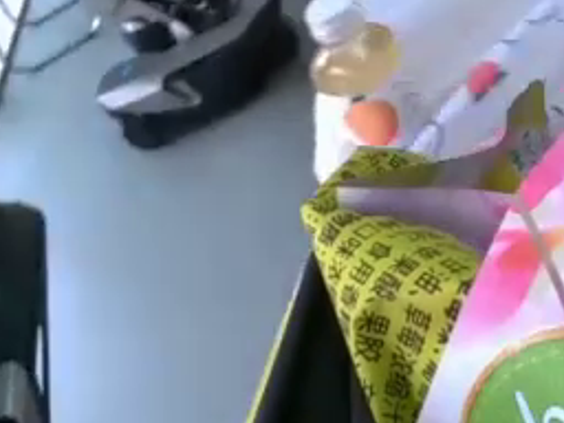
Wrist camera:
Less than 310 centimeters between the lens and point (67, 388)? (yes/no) Yes.
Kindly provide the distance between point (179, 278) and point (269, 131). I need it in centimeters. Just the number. 53.4
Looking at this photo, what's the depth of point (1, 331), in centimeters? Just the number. 56.4
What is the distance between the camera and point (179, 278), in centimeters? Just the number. 175.2
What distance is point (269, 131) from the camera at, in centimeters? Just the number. 205.2
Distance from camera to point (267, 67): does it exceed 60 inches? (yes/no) Yes.
